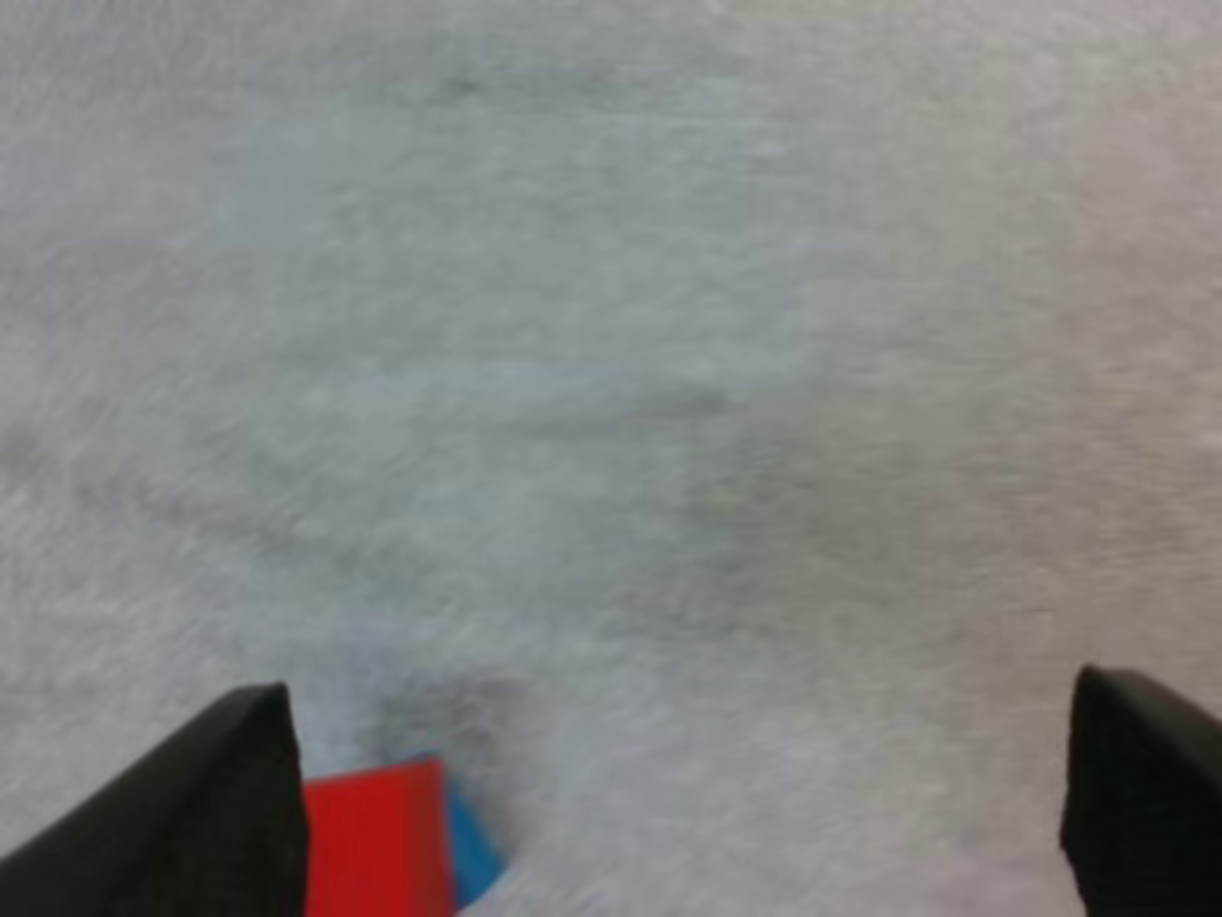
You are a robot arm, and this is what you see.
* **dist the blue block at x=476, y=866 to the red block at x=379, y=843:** 0.068m
